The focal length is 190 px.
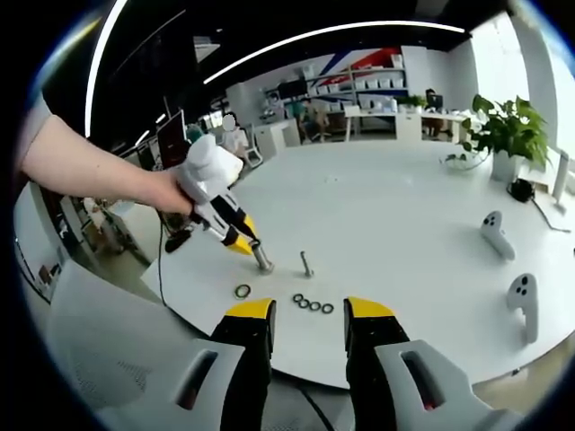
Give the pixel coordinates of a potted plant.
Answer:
(502, 135)

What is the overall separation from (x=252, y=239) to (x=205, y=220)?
0.12m

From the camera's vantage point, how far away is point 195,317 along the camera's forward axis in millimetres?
291

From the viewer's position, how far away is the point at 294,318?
27.0 cm

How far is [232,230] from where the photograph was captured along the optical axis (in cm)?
28.2

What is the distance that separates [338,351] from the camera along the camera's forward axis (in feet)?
0.68

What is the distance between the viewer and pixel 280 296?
0.31 m

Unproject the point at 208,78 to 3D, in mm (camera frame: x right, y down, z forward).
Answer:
(-2570, -3763, 3738)

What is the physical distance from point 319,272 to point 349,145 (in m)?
0.89

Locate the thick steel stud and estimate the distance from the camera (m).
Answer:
(261, 256), 0.344 m

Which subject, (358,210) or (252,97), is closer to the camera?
(358,210)

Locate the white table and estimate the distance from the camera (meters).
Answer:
[404, 206], 0.448 meters

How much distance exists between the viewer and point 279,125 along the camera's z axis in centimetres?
349.0

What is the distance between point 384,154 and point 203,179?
0.81 metres

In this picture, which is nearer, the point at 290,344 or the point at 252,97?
the point at 290,344

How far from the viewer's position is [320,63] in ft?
13.44

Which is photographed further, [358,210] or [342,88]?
[342,88]

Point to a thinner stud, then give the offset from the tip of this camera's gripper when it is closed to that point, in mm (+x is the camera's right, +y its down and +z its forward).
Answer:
[306, 263], offset (-4, 27, 194)

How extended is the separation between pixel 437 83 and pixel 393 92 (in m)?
1.26

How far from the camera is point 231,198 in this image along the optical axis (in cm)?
31.1

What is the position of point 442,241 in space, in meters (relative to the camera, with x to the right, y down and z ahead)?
(0.290, 0.053, 0.316)
